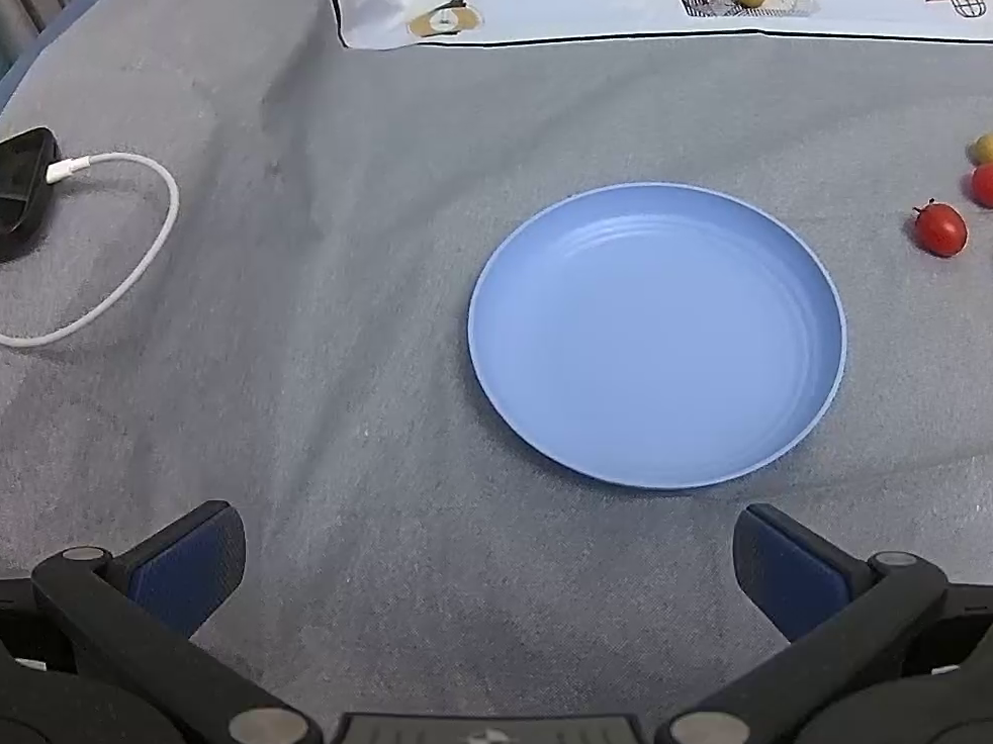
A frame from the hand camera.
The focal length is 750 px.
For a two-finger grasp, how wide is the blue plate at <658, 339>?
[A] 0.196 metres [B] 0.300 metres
A
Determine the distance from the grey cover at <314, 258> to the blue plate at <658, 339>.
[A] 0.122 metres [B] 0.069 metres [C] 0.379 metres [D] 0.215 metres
D
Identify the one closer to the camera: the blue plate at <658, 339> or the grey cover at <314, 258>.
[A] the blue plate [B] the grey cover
A
